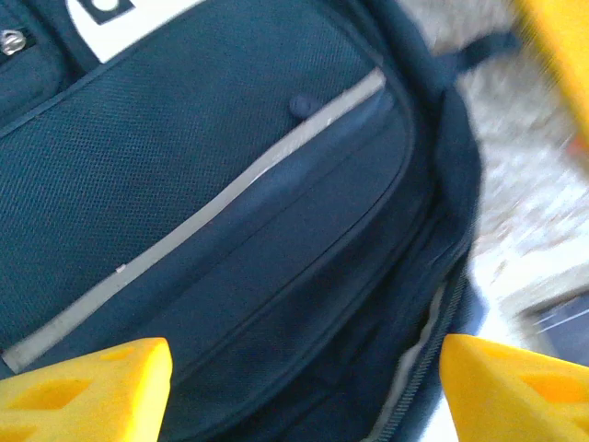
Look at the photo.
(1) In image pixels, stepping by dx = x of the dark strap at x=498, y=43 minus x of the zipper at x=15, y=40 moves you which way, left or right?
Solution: Right
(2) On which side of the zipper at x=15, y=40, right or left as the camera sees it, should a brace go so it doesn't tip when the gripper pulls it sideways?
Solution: Right
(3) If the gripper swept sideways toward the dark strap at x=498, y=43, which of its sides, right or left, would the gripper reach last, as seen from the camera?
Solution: Right
